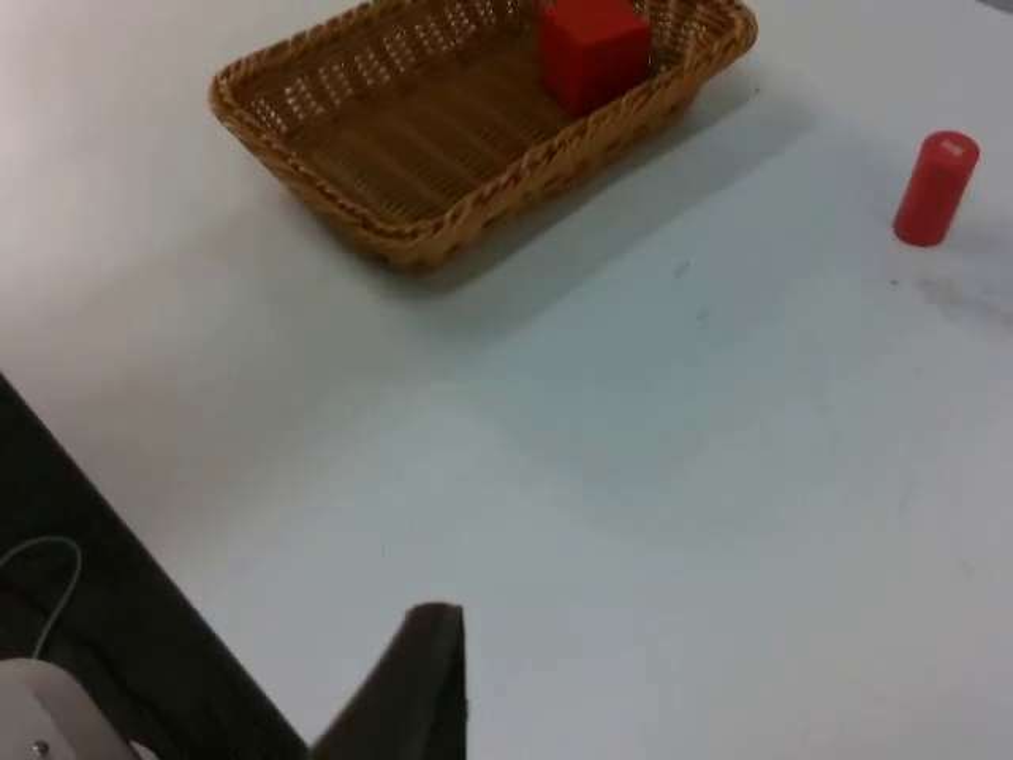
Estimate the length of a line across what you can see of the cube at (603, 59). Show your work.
Actual size ≈ 6.7 cm
Edge pixels: (540, 59), (648, 59)
Apparent size = 648 - 540 = 108 px
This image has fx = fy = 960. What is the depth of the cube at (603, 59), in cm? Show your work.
Depth = focal length · actual size / apparent size = 960 · 6.7 / 108 = 59.6 cm
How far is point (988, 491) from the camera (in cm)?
44.9
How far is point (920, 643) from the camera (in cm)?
40.5
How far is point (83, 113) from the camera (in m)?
0.656
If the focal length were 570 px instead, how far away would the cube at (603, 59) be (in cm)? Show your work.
Depth = focal length · actual size / apparent size = 570 · 6.7 / 108 = 35.4 cm
